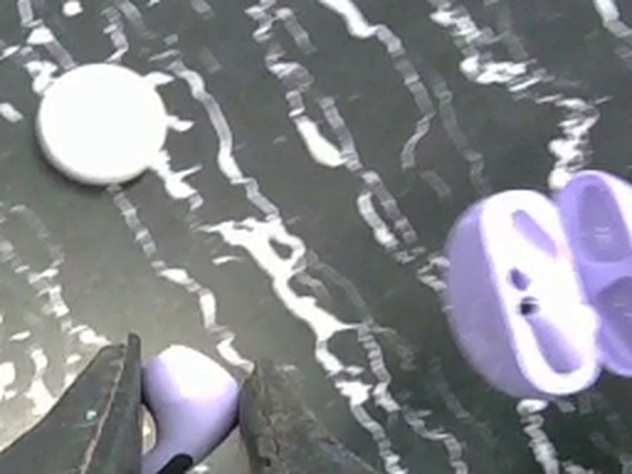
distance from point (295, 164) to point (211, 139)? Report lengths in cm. 3.8
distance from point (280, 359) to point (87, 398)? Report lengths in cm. 26.2
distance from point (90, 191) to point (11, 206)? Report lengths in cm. 3.2
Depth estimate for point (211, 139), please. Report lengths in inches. 16.0
